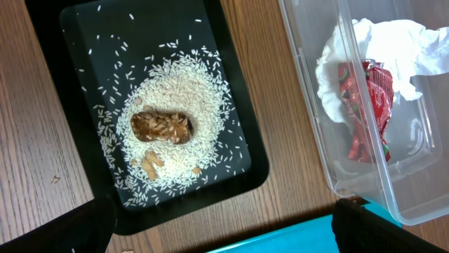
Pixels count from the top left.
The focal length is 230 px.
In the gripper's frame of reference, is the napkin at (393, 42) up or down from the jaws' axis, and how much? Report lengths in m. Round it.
Up: 0.04 metres
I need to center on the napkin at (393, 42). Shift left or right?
Right
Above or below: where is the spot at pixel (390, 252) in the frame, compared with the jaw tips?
Below
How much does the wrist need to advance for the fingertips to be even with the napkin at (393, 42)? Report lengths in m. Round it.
0.24 metres
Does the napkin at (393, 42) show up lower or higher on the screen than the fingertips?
Higher
